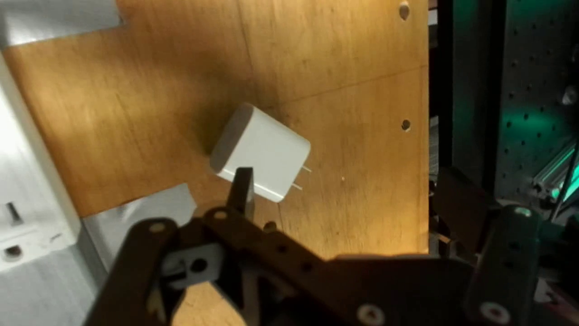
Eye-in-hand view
the table at (362, 158) observed depth (centimetres): 24.9
the spot at pixel (272, 267)/the spot at pixel (460, 194) closer to camera: spot at pixel (272, 267)
the spot at pixel (142, 48) ↔ the table at (362, 158) distance (centimetres): 16.1
the spot at pixel (111, 240)/the spot at pixel (73, 260) farther from lens: spot at pixel (111, 240)
greater camera distance (the spot at pixel (142, 48), the spot at pixel (425, 44)): spot at pixel (425, 44)
estimated depth of the spot at pixel (142, 64) (centimetres): 16.6
distance from the spot at pixel (460, 194) to the spot at pixel (111, 240) (centimetres): 17.6
